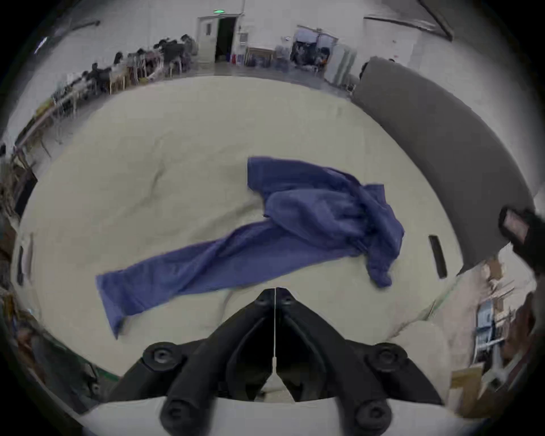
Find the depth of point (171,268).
19.3 centimeters
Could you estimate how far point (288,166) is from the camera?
27.4 centimeters
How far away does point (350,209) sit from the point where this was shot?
26.3 centimeters
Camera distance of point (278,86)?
72.6 centimeters
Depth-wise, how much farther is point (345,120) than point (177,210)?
40.8 centimeters
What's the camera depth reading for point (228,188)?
28.5 centimeters
